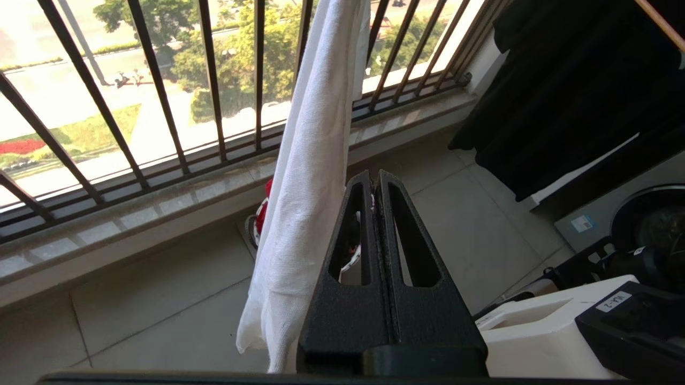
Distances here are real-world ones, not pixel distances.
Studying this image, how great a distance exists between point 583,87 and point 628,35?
0.390ft

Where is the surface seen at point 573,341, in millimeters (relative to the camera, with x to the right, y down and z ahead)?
(165, 103, 245)

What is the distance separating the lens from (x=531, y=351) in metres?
0.267

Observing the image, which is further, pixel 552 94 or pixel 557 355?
pixel 552 94

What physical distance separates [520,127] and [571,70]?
0.557ft

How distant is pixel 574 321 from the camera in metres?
0.252

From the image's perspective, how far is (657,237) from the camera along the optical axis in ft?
2.653

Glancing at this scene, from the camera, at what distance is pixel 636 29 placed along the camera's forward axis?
626 mm

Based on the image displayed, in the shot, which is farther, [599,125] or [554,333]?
[599,125]

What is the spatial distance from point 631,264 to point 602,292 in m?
0.210

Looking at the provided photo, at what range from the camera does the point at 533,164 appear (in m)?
0.887

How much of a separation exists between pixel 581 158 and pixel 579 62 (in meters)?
0.214

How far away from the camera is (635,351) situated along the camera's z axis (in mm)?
215

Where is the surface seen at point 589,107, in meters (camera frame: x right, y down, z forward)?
(0.530, -0.194, 0.737)

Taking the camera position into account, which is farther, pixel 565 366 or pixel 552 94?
pixel 552 94

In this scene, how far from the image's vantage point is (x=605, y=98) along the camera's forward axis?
0.708 meters

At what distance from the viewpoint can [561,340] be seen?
0.247 metres

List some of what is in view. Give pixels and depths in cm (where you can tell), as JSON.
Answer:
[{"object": "garment", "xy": [312, 161]}, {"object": "washing machine", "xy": [653, 219], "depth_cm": 80.6}]
